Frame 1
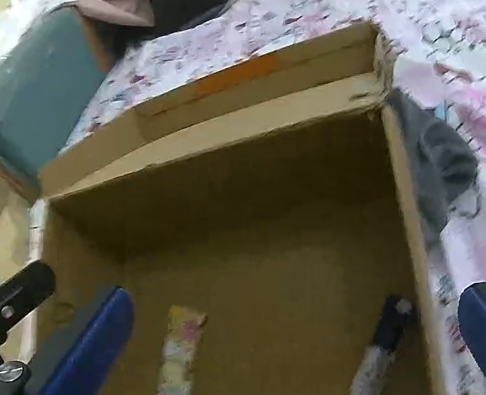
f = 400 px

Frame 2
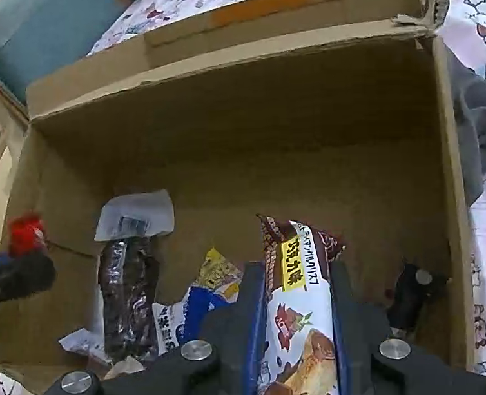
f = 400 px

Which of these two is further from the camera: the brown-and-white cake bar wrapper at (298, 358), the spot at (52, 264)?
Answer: It's the spot at (52, 264).
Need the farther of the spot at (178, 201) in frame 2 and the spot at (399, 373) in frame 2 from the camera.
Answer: It would be the spot at (178, 201) in frame 2.
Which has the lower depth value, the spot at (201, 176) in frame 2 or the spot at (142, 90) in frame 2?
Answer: It's the spot at (142, 90) in frame 2.
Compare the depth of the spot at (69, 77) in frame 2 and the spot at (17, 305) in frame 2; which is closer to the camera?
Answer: That's the spot at (17, 305) in frame 2.
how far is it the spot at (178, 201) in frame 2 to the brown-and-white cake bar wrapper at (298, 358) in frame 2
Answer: Just about 0.232m.
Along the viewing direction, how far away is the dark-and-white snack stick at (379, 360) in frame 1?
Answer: 0.231m from the camera.
